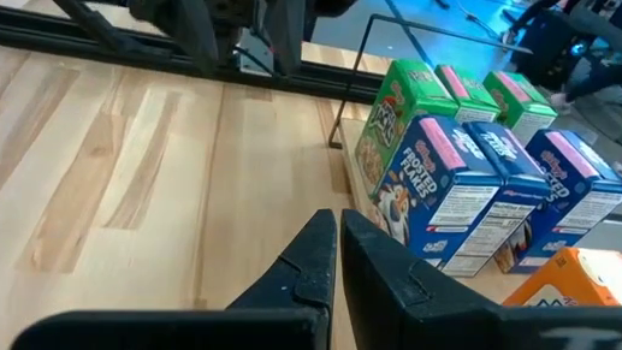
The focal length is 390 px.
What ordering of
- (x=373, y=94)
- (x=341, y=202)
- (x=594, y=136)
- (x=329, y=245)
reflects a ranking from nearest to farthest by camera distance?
1. (x=329, y=245)
2. (x=341, y=202)
3. (x=373, y=94)
4. (x=594, y=136)

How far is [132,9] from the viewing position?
0.214 meters

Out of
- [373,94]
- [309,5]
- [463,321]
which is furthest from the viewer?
[373,94]

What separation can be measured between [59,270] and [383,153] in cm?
29.9

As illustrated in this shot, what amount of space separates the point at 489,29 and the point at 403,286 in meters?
4.174

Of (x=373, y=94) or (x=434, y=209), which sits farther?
(x=373, y=94)

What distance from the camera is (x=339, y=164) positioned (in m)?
0.502

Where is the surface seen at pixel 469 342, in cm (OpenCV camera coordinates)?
(1.6, 1.7, 4.0)

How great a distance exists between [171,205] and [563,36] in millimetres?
3447

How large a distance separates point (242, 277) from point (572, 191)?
0.927 ft

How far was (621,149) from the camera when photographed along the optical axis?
2.676 meters

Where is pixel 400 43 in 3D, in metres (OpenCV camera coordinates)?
(0.701, -1.034, 3.048)

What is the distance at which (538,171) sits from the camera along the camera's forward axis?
0.281 meters

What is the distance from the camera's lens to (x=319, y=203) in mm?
444

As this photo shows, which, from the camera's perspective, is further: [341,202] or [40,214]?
[341,202]

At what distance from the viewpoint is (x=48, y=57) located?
0.517m

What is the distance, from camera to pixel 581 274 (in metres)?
0.223

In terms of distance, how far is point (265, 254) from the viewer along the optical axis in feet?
1.237

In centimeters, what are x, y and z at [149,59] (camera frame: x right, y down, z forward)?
(-22.7, -16.3, 54.2)

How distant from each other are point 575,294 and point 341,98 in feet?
1.461

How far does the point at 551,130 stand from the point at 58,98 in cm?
53.2

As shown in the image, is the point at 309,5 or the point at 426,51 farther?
the point at 426,51

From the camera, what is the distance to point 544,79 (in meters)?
3.104
